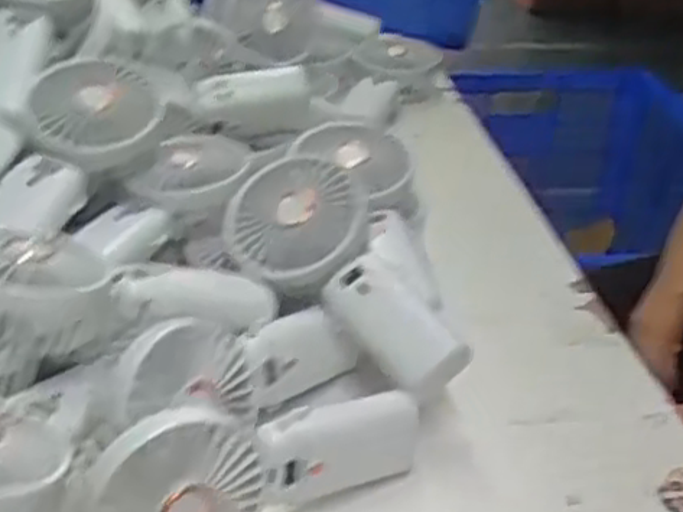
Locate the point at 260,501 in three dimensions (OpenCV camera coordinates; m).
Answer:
(-0.039, 0.118, 0.458)

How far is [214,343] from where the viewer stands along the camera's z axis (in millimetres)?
519

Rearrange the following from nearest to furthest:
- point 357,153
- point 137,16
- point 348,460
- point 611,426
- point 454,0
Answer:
point 348,460 → point 611,426 → point 357,153 → point 137,16 → point 454,0

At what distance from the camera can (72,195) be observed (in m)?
0.586

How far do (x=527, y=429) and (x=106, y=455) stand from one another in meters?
0.255

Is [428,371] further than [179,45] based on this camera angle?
No

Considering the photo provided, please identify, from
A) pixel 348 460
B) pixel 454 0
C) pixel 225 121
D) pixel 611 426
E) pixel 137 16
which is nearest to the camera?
pixel 348 460

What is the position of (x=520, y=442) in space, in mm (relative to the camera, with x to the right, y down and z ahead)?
(103, 107, 546)

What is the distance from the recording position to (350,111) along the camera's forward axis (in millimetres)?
918

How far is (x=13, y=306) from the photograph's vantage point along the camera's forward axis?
0.467 metres

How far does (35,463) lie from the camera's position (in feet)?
1.367

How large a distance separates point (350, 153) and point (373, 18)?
49.3 cm

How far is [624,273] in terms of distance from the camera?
3.580 feet

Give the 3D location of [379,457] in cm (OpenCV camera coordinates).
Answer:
(2.0, 10.7, 50.5)

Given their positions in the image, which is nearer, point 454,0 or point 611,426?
point 611,426

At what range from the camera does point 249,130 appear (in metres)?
0.766

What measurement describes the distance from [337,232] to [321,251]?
0.62 inches

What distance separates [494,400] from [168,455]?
0.733ft

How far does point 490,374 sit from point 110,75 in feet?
1.018

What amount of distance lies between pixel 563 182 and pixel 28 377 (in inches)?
56.24

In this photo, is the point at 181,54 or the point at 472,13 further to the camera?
the point at 472,13

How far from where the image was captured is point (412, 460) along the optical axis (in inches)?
20.44

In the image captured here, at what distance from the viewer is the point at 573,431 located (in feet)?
1.831
